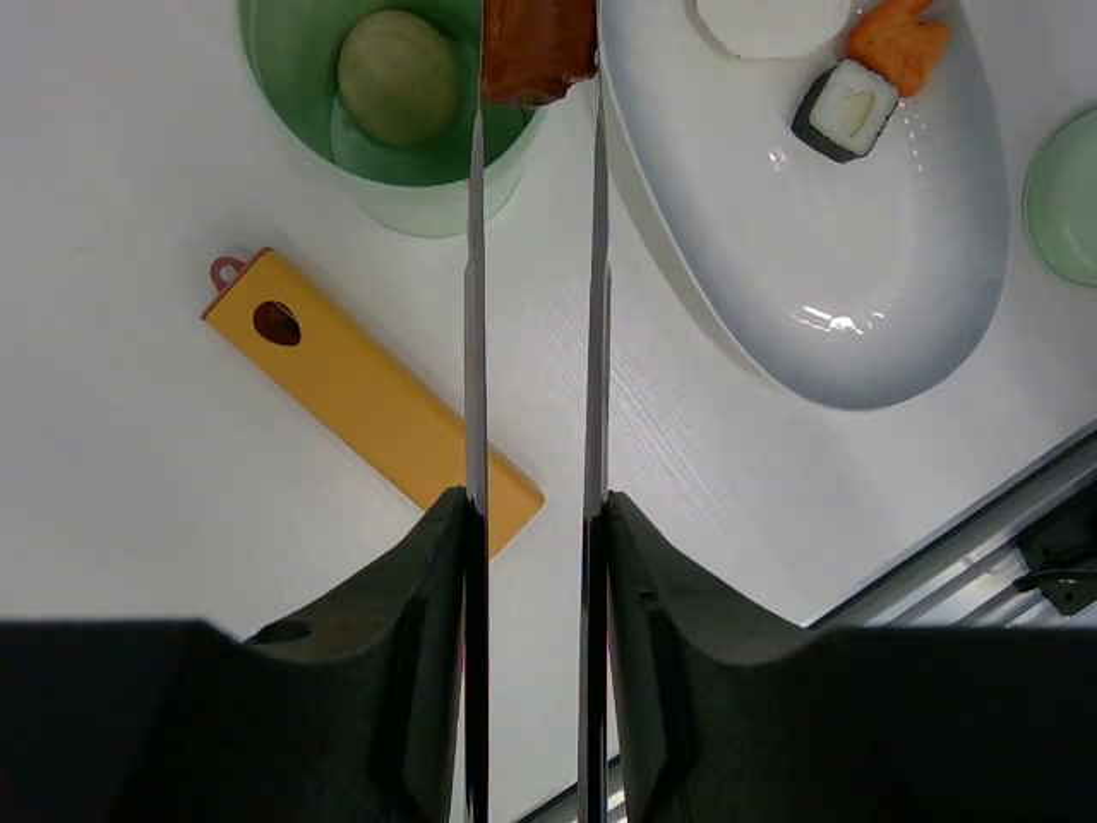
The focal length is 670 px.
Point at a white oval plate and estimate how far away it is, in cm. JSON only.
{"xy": [854, 275], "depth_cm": 39.4}
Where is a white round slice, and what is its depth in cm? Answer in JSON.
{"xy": [763, 30], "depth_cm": 35.0}
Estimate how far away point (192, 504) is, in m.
0.378
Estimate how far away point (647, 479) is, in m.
0.407
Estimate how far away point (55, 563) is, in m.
0.374
